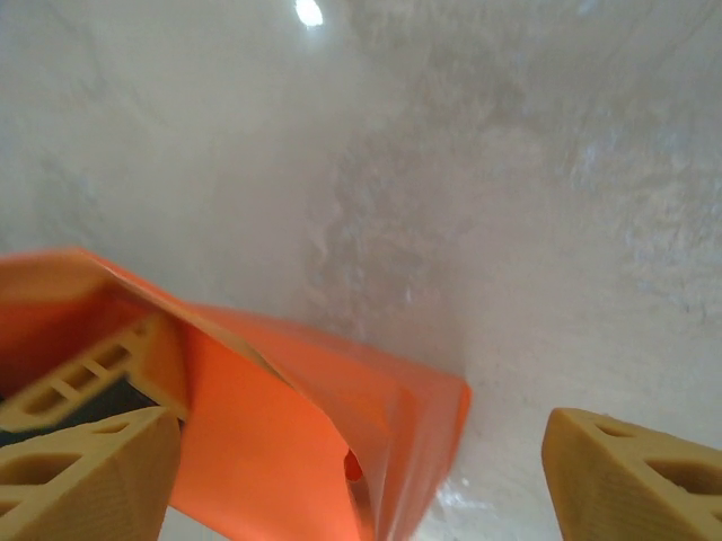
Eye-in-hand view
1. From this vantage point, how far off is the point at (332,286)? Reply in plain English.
Approximately 32.1 centimeters.
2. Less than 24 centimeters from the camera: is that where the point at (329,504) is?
Yep.
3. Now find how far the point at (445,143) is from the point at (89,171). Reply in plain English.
My estimate is 34.3 centimeters.
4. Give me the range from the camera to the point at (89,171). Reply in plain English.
Somewhere near 42.8 centimeters.
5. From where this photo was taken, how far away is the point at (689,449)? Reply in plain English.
About 7.3 centimeters.
